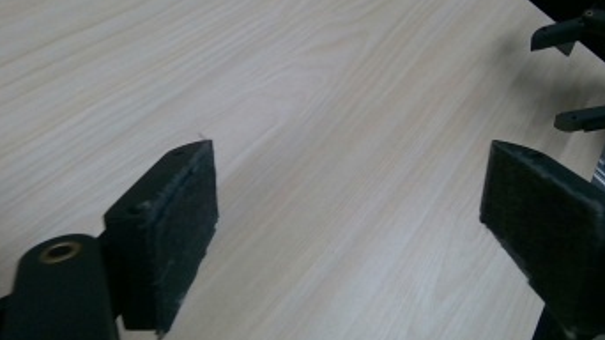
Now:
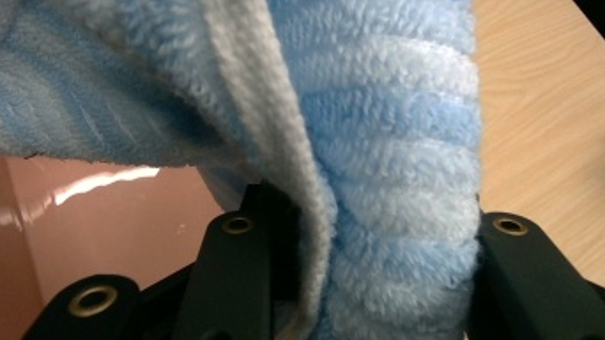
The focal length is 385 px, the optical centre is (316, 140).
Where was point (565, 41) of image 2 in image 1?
out of view
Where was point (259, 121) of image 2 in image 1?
out of view
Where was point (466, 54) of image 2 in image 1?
moved
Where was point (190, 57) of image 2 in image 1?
out of view
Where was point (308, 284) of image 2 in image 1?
out of view
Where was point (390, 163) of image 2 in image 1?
out of view
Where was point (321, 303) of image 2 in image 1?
out of view
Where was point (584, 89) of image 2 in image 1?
[443, 4]
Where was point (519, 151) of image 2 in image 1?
[376, 113]
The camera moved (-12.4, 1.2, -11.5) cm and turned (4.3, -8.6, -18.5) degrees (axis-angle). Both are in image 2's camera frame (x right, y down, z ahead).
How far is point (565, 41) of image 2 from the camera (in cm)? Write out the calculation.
Same point in image 1: out of view, so can't triangulate
Depth ≈ 51.7 cm
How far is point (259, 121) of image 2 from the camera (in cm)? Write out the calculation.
Same point in image 1: out of view, so can't triangulate
Depth ≈ 6.8 cm
